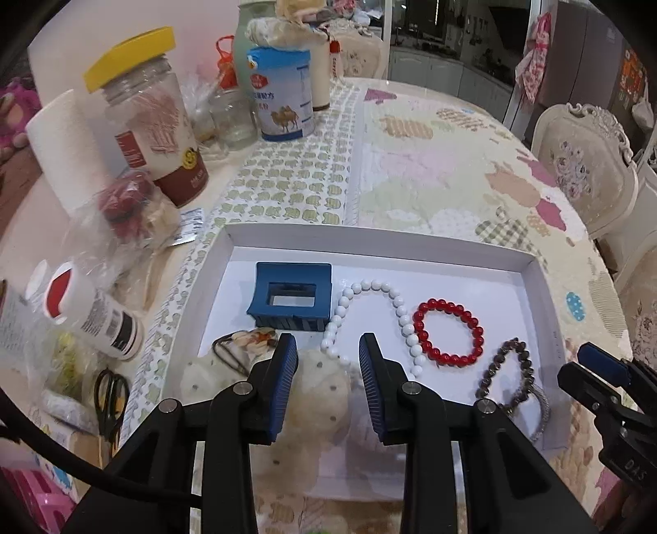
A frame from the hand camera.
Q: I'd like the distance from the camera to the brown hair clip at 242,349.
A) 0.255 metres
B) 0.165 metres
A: B) 0.165 metres
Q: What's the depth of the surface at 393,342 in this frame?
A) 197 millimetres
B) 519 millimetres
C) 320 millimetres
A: A) 197 millimetres
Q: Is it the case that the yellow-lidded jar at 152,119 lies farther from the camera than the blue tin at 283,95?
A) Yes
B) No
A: B) No
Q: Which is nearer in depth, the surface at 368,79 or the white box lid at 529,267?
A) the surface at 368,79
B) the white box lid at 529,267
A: B) the white box lid at 529,267
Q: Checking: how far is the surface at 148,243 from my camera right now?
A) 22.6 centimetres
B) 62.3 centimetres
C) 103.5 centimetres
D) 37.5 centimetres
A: A) 22.6 centimetres
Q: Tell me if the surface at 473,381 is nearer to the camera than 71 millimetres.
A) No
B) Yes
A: A) No
